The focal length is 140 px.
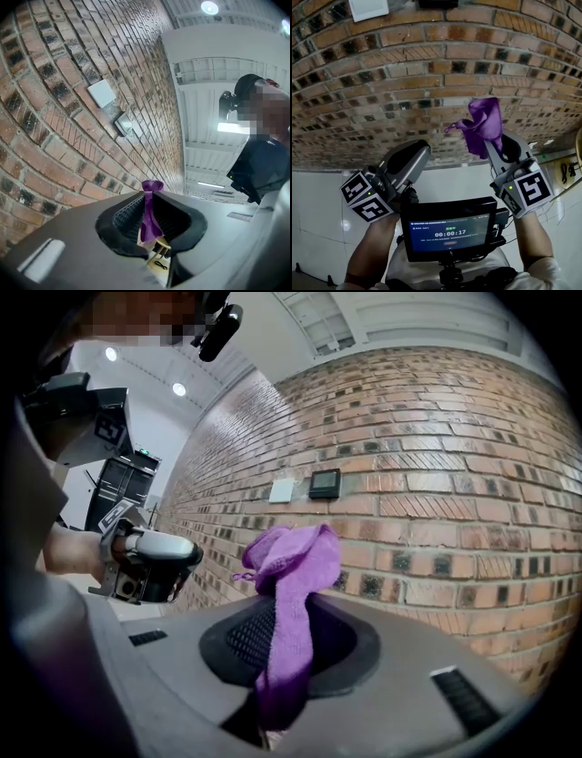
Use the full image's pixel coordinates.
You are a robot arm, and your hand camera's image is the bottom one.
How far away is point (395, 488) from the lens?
274 millimetres

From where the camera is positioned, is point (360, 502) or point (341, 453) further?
point (341, 453)

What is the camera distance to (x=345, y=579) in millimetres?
289

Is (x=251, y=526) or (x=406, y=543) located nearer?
(x=406, y=543)

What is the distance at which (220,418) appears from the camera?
1.534 m

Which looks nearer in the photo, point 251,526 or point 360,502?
point 360,502

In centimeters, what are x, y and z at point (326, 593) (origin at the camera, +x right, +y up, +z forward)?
(8.1, -16.7, 30.2)

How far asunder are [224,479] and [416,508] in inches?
35.77

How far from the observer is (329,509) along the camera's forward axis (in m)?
0.359

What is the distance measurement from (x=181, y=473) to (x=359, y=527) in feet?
9.854

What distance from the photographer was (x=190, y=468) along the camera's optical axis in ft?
5.330

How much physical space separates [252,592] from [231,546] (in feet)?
0.752

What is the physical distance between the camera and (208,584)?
611mm

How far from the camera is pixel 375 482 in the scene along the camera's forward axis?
0.304 metres

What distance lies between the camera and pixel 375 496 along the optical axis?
298 mm

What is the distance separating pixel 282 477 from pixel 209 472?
33.93 inches

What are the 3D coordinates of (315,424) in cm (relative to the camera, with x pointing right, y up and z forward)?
(9.3, 39.9, 47.8)
